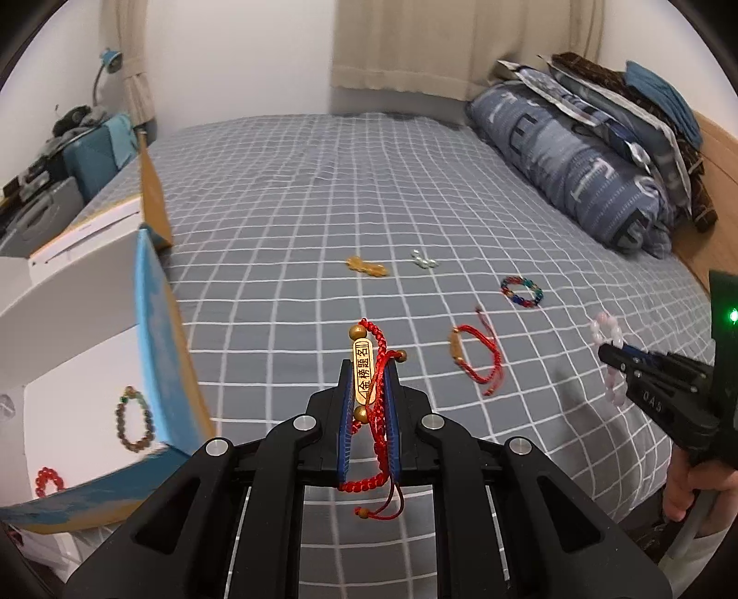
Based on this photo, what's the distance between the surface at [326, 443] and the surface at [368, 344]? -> The distance of the surface at [326, 443] from the surface at [368, 344] is about 5.7 centimetres.
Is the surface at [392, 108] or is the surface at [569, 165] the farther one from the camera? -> Depth comparison of the surface at [392, 108] and the surface at [569, 165]: the farther is the surface at [392, 108].
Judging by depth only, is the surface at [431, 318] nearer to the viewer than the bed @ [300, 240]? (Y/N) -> Y
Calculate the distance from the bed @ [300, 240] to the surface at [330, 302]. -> The direct distance between the bed @ [300, 240] and the surface at [330, 302] works out to 14.6 centimetres.
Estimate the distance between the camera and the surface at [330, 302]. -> The distance between the camera and the surface at [330, 302] comes out to 32.6 centimetres.
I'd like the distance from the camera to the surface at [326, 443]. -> In this image, the depth of the surface at [326, 443] is roughly 7.1 centimetres.
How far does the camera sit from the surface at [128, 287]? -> In this image, the depth of the surface at [128, 287] is roughly 23.5 centimetres.
